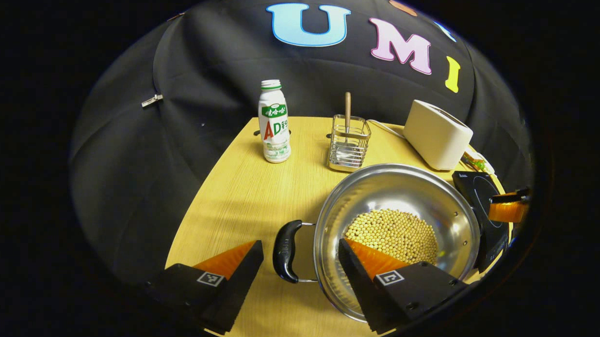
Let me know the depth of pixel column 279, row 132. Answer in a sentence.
From the viewpoint of this photo, pixel column 279, row 132 is 30.1 cm away.
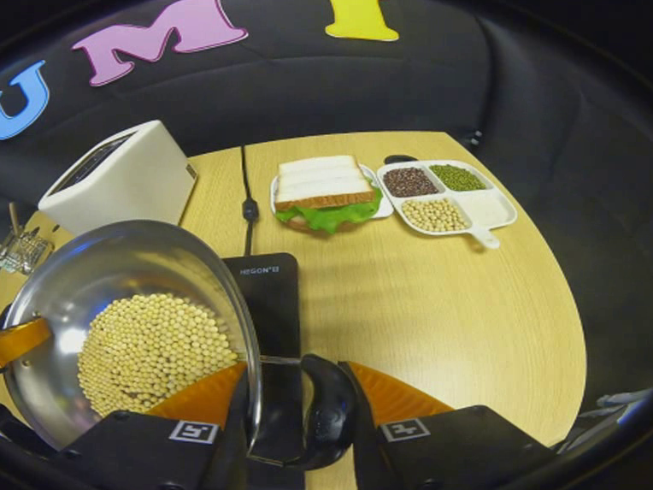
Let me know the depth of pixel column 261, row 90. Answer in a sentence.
From the viewpoint of this photo, pixel column 261, row 90 is 40.6 cm away.
